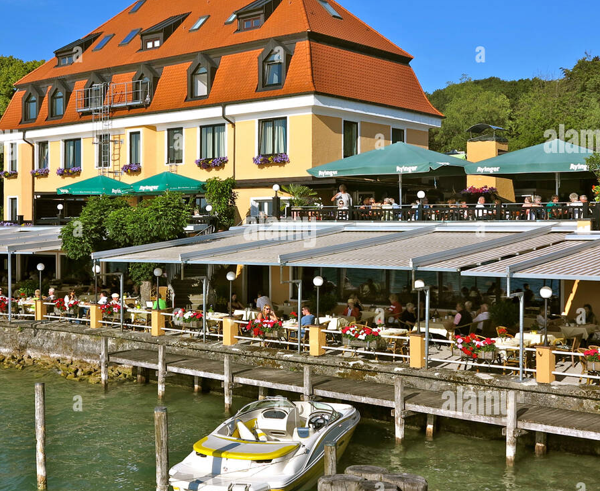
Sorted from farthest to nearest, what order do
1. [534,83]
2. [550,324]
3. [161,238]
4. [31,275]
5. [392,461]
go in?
[534,83], [31,275], [161,238], [550,324], [392,461]

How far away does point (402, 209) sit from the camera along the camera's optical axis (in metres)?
25.9

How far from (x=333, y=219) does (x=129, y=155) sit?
45.3 feet

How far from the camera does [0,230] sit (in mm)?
37644

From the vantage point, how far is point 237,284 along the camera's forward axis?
94.6 feet

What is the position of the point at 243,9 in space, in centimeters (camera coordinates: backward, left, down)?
(-3514, 260, -1080)

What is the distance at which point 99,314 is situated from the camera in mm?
25988

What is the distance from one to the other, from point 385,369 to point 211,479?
636 centimetres

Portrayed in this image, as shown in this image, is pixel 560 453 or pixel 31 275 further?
pixel 31 275

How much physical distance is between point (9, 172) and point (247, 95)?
17.4 metres

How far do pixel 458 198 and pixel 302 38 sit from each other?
32.3 feet

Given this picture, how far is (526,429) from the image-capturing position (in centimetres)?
1529

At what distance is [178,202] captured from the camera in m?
28.6

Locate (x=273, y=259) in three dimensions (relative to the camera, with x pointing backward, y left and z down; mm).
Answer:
(-20704, 719, 374)

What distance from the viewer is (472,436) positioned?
17.1m

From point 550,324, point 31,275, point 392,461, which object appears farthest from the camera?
point 31,275

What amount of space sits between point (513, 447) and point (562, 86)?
4941 centimetres

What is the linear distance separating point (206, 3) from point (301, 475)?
3183 cm

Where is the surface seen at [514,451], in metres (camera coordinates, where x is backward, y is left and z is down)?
(-15.03, -4.20, 4.03)

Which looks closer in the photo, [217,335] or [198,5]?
[217,335]

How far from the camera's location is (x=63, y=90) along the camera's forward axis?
40.3 m

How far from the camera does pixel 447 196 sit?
3103cm

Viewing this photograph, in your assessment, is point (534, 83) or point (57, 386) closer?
point (57, 386)
